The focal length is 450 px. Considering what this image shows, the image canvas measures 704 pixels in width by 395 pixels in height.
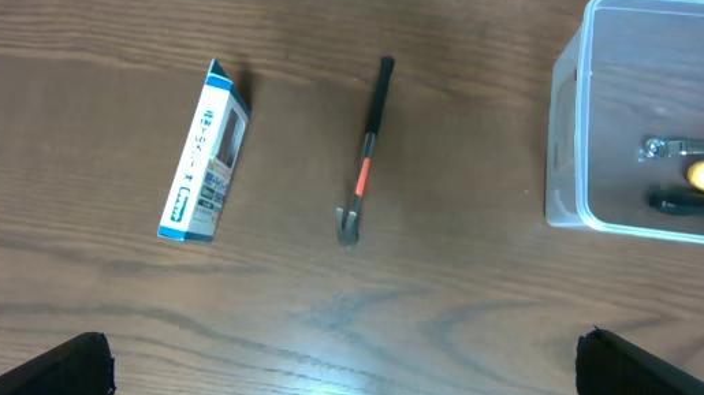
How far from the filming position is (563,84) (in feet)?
1.235

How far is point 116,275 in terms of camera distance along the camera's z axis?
0.414m

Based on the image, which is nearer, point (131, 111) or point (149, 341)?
point (149, 341)

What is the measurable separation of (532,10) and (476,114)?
12.4cm

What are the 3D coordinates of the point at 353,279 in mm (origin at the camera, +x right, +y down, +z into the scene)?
(1, 74, 403)

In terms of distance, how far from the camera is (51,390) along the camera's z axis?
0.240ft

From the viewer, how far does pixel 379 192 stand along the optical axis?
41.5 cm

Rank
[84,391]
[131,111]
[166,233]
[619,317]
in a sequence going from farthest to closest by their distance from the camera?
[131,111], [619,317], [166,233], [84,391]

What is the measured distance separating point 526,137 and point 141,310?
39.3 cm

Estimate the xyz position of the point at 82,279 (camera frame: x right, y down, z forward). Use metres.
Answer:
(-0.252, 0.077, 0.415)

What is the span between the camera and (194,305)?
40.6 cm

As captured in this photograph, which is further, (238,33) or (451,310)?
(238,33)

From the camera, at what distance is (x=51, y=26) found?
0.460 metres

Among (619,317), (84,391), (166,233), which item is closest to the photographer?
(84,391)

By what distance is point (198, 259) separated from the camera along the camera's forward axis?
0.413 meters

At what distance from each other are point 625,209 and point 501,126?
135 millimetres

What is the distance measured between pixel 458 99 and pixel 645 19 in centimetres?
15.9

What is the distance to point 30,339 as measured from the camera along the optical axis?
408 mm

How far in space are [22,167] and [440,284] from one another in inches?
16.51

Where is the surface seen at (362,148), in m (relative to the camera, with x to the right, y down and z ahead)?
(0.010, -0.047, 0.422)

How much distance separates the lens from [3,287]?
0.417 meters

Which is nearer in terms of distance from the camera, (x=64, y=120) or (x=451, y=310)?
(x=451, y=310)

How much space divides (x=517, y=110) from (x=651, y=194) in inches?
5.60
